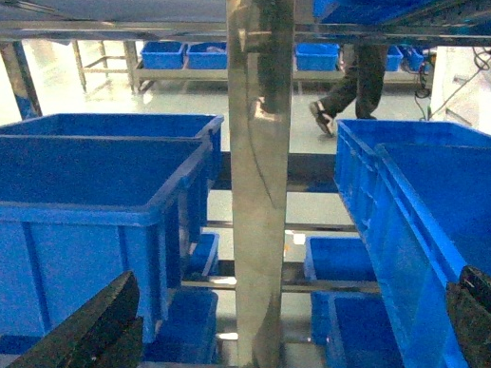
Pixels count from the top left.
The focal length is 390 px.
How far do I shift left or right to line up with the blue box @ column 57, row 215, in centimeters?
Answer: Roughly 21.1 cm left for the blue box @ column 57, row 215.
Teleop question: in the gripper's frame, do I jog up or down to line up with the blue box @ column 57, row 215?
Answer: In the gripper's own frame, pointing straight at the blue box @ column 57, row 215 requires the gripper to move down.
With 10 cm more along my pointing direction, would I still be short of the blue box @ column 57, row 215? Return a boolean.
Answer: true
